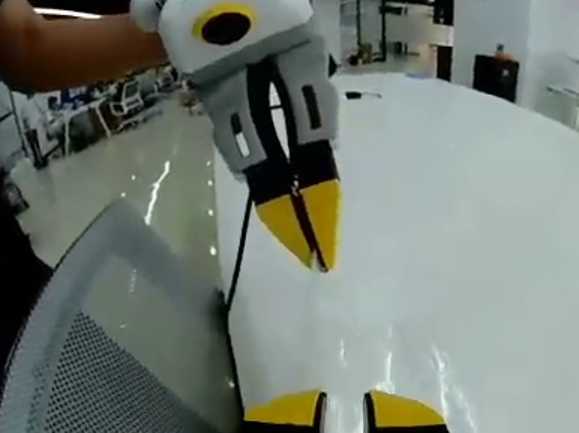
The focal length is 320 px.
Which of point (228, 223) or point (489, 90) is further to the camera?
point (489, 90)

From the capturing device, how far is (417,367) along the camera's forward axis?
0.243m

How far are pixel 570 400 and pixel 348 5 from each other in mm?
6464

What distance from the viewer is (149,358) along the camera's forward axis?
0.239m

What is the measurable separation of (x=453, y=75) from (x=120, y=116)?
4911mm

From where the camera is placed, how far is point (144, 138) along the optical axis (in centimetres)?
420.2

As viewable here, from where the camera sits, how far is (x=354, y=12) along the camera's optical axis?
16.567 ft

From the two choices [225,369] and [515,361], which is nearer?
[515,361]

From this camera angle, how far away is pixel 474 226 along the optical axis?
0.400 meters

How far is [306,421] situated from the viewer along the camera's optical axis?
0.080 meters

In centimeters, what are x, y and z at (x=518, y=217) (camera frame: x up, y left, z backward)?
(0.2, -35.7, -40.4)

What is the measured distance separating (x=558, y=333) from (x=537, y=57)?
8.346 feet

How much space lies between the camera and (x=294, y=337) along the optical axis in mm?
295

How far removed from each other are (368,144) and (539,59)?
224.2cm

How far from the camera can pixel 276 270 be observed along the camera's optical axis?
38.1cm

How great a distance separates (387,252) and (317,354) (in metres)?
0.169

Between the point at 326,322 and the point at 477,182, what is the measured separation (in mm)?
409

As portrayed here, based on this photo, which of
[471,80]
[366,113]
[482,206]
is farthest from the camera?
[471,80]

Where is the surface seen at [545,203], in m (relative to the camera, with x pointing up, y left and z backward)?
(0.032, -0.451, -0.429)

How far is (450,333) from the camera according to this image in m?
0.267

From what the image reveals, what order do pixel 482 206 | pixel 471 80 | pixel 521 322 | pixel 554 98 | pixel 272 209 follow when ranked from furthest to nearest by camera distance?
1. pixel 471 80
2. pixel 554 98
3. pixel 482 206
4. pixel 521 322
5. pixel 272 209

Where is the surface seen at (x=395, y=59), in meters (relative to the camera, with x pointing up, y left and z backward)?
(2.973, -1.843, -5.128)
